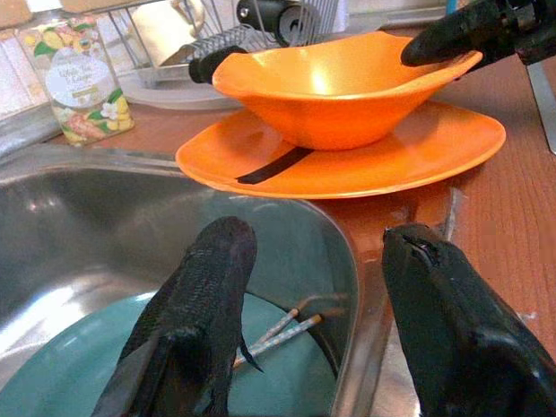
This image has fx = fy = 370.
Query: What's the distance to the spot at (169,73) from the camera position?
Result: About 46.9 cm
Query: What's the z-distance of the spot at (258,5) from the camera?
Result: About 59.1 cm
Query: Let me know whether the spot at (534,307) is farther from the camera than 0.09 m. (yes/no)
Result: Yes
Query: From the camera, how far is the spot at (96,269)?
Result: About 38.8 cm
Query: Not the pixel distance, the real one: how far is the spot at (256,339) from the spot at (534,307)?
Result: About 19.3 cm
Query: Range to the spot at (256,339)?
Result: About 28.6 cm
